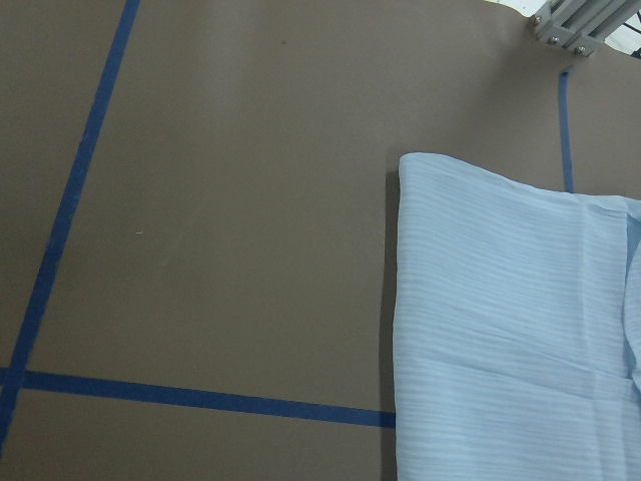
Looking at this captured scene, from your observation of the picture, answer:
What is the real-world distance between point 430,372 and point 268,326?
11.8cm

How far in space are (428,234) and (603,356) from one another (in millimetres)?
178

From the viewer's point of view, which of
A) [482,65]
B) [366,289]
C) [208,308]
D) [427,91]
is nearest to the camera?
[208,308]

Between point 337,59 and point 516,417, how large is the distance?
314 mm

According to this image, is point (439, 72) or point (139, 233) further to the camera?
point (439, 72)

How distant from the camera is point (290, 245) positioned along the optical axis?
33.2 centimetres

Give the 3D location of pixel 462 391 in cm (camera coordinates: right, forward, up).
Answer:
(10.1, 33.2, -10.6)

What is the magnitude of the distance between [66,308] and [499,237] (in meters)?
0.321

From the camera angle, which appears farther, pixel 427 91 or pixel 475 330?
pixel 427 91

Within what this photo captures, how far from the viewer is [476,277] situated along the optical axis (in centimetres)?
36.5

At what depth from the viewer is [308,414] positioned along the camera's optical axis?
0.300m

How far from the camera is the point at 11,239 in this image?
28.4 centimetres

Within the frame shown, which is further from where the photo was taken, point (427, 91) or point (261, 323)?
point (427, 91)

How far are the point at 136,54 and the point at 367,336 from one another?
26.5 centimetres

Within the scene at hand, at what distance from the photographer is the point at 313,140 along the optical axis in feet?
1.192

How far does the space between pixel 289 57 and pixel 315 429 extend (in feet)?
0.931

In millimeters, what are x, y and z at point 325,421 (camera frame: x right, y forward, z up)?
(3, 301, -115)

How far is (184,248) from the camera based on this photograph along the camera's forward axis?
12.24 inches

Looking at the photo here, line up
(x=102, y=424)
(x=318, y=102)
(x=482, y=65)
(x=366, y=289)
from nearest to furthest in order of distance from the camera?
(x=102, y=424), (x=366, y=289), (x=318, y=102), (x=482, y=65)

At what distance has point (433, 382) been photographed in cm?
32.6

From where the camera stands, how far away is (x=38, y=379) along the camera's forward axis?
266mm

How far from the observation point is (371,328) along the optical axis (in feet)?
1.083

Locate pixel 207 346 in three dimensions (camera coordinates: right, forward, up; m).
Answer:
(-0.072, 0.296, -0.065)
